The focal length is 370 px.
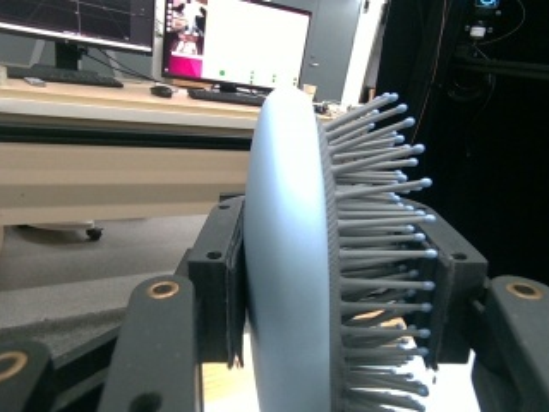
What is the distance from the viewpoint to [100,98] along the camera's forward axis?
113.0 centimetres

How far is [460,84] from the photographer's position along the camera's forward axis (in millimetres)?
1281

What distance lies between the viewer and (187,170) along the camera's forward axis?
1.351 metres

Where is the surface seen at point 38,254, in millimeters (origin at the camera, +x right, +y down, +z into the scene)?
(-991, 206, 1572)

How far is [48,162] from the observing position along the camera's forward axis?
1140 mm

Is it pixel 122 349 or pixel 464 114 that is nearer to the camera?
pixel 122 349

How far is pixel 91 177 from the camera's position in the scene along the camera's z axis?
121.7 cm

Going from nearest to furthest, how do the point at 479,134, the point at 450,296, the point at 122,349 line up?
1. the point at 122,349
2. the point at 450,296
3. the point at 479,134

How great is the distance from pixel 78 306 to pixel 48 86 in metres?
0.746

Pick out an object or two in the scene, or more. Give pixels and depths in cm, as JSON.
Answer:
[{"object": "pale wooden desk", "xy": [45, 162], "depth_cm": 113.5}, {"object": "keyboard", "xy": [71, 78], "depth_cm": 127.1}]

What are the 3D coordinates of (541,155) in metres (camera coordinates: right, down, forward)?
(0.812, -0.154, 1.110)

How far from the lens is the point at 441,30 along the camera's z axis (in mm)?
1183

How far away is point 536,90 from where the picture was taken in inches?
43.40

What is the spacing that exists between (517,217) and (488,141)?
27.7cm

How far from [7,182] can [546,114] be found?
5.300 feet

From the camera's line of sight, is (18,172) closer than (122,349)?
No

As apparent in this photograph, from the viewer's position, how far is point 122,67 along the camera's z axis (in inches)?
61.21

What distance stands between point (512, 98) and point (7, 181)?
1585 millimetres
